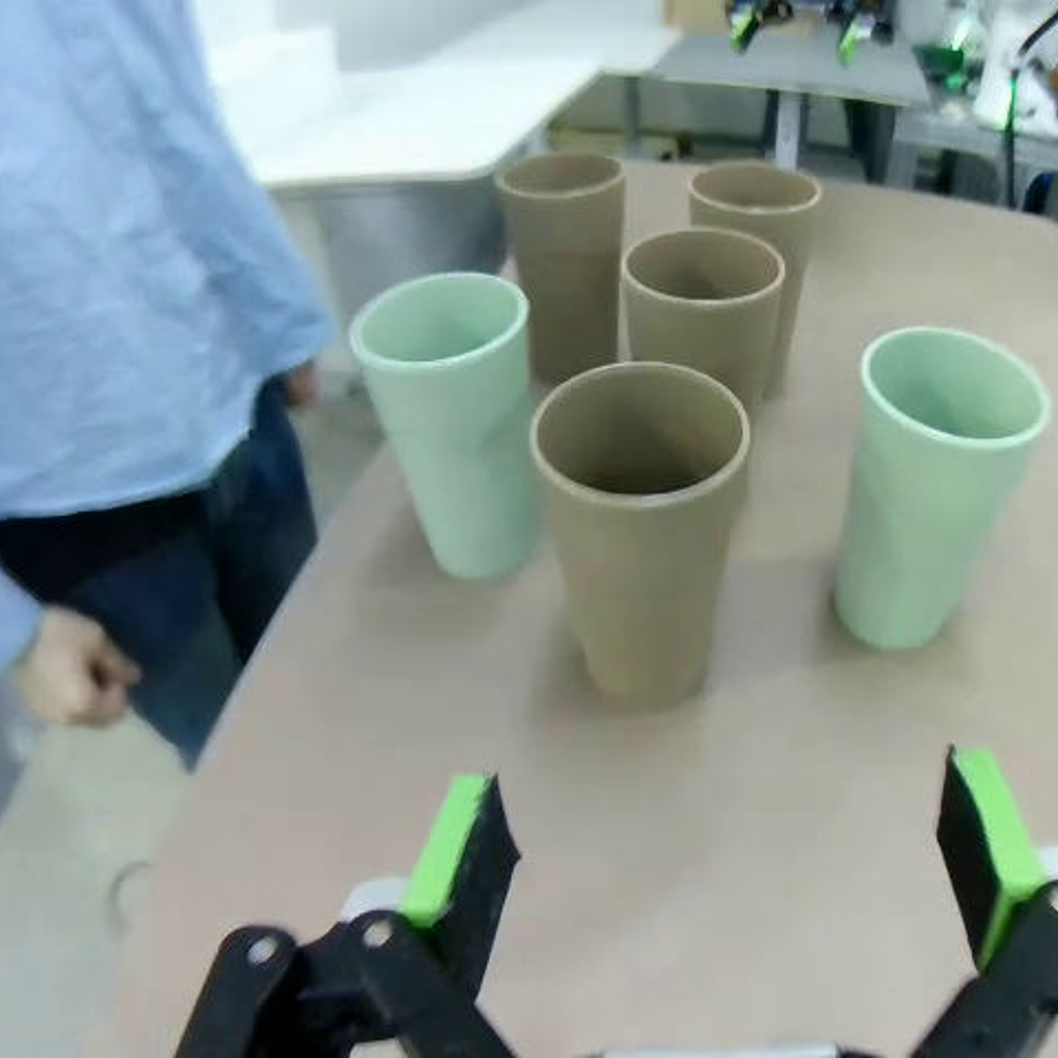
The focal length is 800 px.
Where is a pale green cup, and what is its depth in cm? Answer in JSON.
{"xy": [957, 408], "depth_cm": 43.6}
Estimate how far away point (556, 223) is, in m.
0.542
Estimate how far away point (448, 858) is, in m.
0.108
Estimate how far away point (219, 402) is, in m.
0.588
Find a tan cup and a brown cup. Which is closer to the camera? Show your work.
Tan cup: at (721, 336), depth ≈ 47.1 cm
Brown cup: at (638, 441), depth ≈ 42.0 cm
Comparison: 42.0 < 47.1
Closer: brown cup
